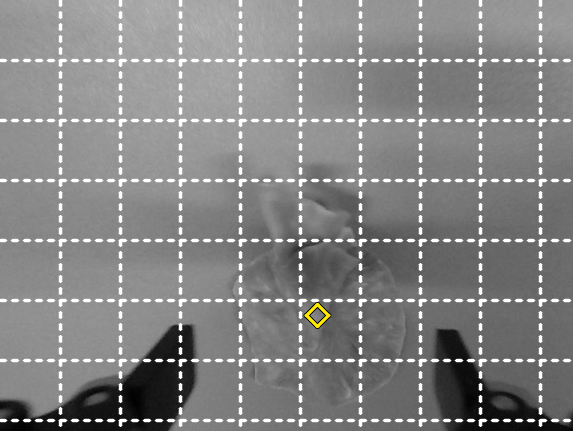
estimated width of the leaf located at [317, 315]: 0.093 meters
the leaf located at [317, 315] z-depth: 0.245 meters
